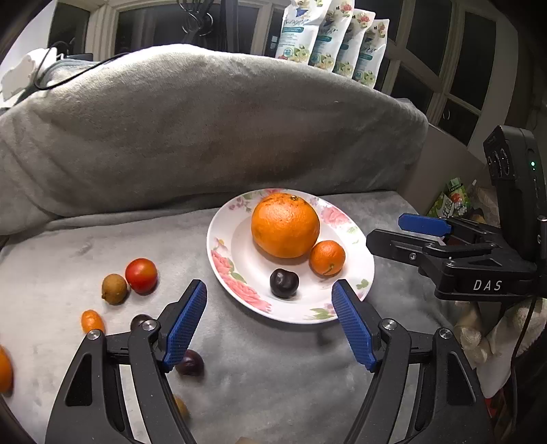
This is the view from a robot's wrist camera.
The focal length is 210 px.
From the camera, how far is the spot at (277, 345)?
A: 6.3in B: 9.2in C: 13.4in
A

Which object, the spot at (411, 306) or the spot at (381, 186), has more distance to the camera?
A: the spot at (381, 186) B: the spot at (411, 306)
A

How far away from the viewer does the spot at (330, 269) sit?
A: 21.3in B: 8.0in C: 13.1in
B

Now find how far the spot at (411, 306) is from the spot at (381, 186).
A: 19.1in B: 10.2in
B

